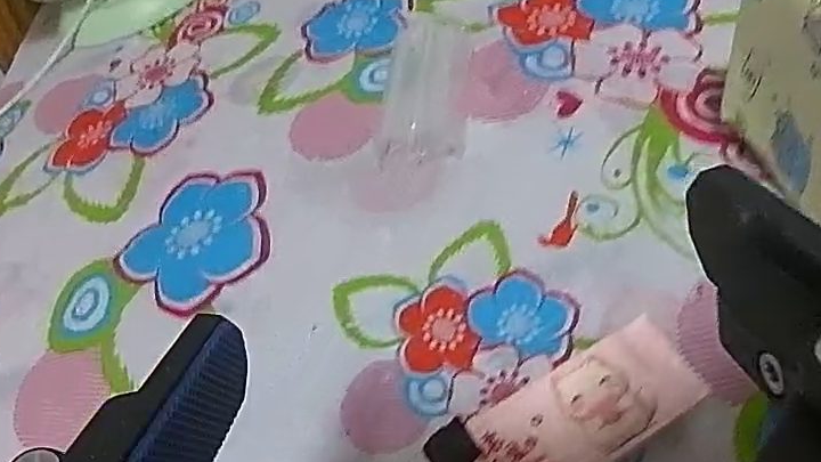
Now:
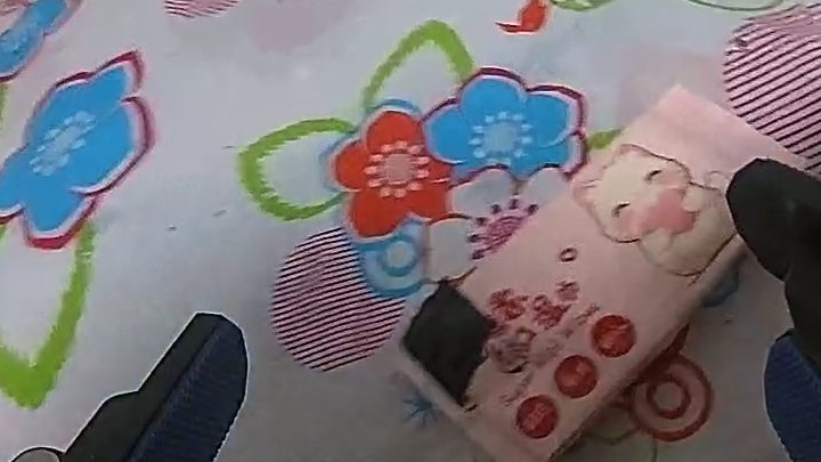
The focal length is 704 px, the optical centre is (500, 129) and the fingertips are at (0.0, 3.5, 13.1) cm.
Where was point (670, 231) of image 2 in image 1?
[604, 420]
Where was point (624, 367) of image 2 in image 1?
out of view
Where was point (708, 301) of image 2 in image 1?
out of view
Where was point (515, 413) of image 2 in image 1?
out of view
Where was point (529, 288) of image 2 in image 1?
[507, 434]
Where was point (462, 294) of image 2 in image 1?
[466, 428]
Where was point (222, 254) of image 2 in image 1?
[312, 358]
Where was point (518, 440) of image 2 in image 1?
out of view
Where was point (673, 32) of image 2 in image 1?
[655, 272]
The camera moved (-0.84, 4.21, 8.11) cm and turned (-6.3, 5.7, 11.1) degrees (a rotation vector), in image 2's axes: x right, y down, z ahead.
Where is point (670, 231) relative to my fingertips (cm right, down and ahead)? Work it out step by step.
Match in image 1: (604, 420)
Lens distortion: too large to triangulate
Estimated depth: about 14.2 cm
Right of the camera = (x - centre x) * depth / focal length = (670 - 500) * 14.2 / 704 = 3.4 cm
Down from the camera = (y - centre y) * depth / focal length = (231 - 129) * 14.2 / 704 = 2.1 cm
From the fingertips = (right, down, depth) - fingertips = (3.4, 2.1, 14.2) - (0.0, 3.5, 13.1) = (3.4, -1.4, 1.1) cm
Would the fingertips close on that exact spot? maybe
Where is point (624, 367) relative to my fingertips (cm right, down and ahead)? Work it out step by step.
Match in image 1: out of view, so can't triangulate
Estimated depth: about 12.6 cm
Right of the camera: about 2.3 cm
Down from the camera: about 4.5 cm
From the fingertips = (right, down, depth) - fingertips = (2.3, 4.5, 12.6) - (0.0, 3.5, 13.1) = (2.3, 1.0, -0.5) cm
Would the fingertips close on that exact spot? maybe
